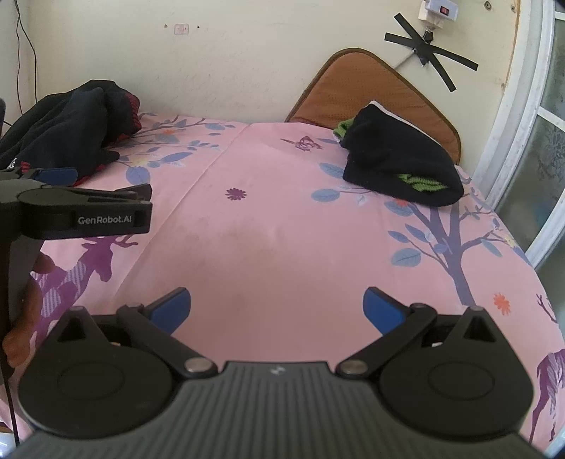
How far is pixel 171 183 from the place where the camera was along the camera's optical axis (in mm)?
315

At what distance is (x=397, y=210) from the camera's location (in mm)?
321

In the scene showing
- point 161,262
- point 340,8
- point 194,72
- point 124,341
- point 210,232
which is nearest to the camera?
point 124,341

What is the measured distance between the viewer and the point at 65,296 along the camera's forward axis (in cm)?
17.2

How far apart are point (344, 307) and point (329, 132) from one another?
0.396m

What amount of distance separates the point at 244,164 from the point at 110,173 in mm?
204

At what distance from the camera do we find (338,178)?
14.25 inches

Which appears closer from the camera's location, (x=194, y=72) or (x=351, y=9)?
(x=351, y=9)

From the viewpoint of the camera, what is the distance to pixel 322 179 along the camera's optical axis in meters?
0.357

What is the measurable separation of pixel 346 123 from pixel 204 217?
0.282 m

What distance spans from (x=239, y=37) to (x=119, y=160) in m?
0.329

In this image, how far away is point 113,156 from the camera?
0.342 meters

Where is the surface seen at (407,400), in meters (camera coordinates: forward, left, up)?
(0.042, -0.027, -0.036)

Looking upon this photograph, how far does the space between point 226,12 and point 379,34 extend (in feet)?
1.002

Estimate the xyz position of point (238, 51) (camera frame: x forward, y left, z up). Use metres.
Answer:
(0.440, 0.079, 0.357)

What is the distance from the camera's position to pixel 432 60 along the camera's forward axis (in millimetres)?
391

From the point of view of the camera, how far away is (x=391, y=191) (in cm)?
33.5

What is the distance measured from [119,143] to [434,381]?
52.1 centimetres

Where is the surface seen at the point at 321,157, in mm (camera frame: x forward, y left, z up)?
(402, -69, 112)

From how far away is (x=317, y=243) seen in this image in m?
0.262

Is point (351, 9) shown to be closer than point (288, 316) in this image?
No

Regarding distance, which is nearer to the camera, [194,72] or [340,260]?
[340,260]

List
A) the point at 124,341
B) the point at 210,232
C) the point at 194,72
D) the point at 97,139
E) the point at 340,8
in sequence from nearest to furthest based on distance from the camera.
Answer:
the point at 124,341 < the point at 210,232 < the point at 97,139 < the point at 340,8 < the point at 194,72
